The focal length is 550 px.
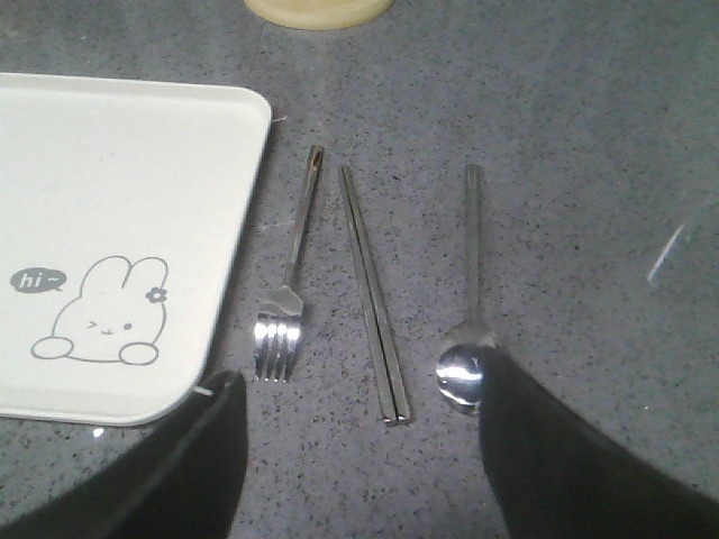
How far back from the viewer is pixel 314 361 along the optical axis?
0.968 ft

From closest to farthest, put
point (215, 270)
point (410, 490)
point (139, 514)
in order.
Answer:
point (139, 514), point (410, 490), point (215, 270)

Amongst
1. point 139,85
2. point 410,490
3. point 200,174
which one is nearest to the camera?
point 410,490

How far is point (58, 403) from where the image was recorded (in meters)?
0.276

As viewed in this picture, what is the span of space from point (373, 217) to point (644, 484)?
0.295m

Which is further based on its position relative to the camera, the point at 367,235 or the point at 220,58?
the point at 220,58

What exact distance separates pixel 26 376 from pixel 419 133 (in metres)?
0.294

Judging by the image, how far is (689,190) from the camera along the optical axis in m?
0.378

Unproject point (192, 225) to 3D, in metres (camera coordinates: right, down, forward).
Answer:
(-0.103, -0.020, 0.351)

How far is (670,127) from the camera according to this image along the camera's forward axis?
41.9 centimetres

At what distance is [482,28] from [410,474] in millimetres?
403

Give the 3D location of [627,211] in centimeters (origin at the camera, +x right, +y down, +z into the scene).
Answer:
(17.7, -2.9, 36.4)

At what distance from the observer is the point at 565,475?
0.077m

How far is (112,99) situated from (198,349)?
0.238m

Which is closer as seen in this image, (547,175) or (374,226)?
(374,226)

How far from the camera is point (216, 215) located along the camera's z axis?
1.169ft

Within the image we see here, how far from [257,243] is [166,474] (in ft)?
0.900

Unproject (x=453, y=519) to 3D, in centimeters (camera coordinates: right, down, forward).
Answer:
(4.3, 11.7, 24.8)

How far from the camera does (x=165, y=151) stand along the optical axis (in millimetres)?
393

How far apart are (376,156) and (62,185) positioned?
213mm

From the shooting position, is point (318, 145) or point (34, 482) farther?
point (318, 145)

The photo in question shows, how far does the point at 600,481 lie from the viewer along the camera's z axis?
72 millimetres

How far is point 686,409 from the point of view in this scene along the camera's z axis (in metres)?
0.281
